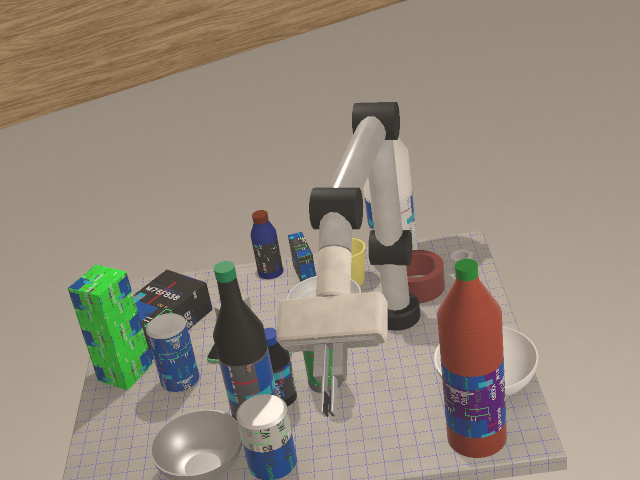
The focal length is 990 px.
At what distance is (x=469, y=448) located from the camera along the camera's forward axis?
1431 mm

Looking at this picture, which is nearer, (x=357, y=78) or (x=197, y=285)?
(x=197, y=285)

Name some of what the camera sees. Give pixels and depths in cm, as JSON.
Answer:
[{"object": "box", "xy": [301, 256], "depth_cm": 181.5}, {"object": "bottle", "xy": [265, 246], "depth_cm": 185.6}]

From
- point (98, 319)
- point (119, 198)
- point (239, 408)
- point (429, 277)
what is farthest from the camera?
point (119, 198)

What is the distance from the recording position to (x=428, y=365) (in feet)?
5.328

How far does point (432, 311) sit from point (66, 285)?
2.143 m

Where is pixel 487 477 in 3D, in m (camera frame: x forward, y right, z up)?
(1.433, 0.243, -0.345)

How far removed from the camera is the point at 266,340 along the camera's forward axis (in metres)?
1.525

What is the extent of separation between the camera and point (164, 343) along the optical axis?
1.589 metres

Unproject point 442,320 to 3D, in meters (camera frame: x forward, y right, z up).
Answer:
(1.336, 0.166, -0.109)

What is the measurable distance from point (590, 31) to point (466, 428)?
12.784 ft

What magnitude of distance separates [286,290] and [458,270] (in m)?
0.611

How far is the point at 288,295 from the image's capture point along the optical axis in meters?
1.772

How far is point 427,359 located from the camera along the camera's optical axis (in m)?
1.637

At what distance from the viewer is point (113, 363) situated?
1647 millimetres

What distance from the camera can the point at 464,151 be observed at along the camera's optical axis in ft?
13.224

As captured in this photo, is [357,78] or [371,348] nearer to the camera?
[371,348]

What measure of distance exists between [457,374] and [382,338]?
0.150 meters
